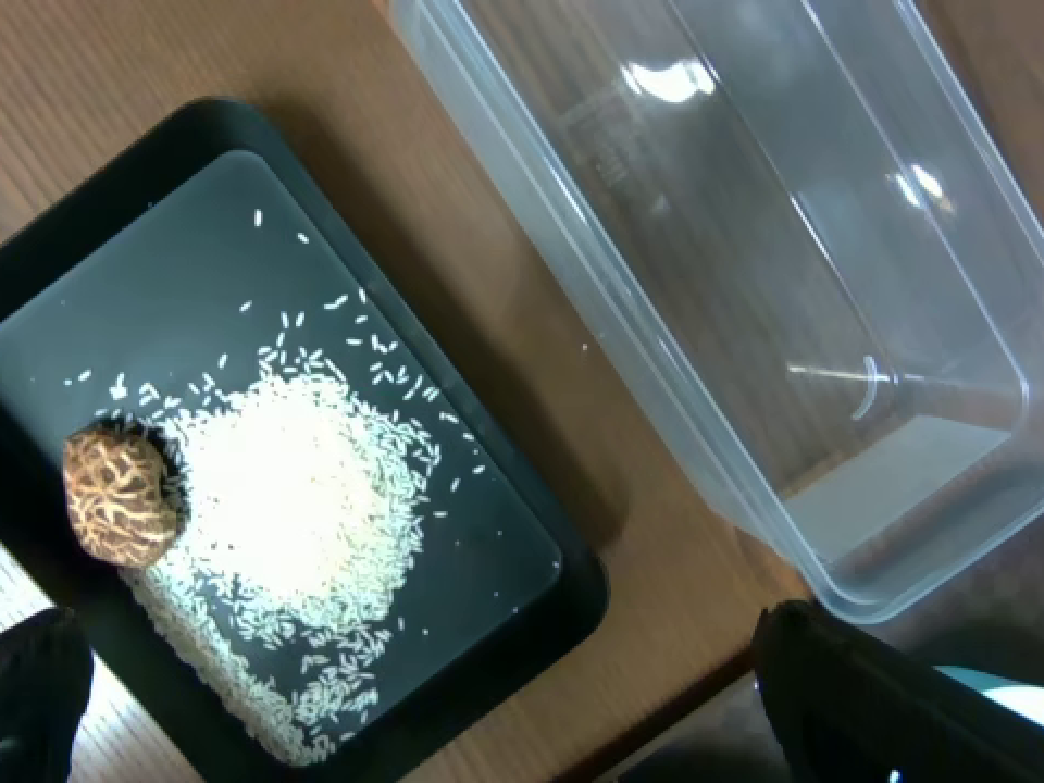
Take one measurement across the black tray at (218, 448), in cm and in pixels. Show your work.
True size ≈ 28.4 cm
Edge pixels: (41, 218), (443, 741)
Apparent size = sqrt((443 - 41)^2 + (741 - 218)^2) = 660 px
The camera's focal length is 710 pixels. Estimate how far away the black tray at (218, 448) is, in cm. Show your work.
Distance from the camera = focal length * true size / apparent size = 710 * 28.4 / 660 = 30.6 cm
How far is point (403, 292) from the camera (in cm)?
32.4
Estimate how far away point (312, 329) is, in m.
0.319
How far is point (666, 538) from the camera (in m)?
0.341
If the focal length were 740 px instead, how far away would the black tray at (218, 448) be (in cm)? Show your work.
Distance from the camera = focal length * true size / apparent size = 740 * 28.4 / 660 = 31.8 cm
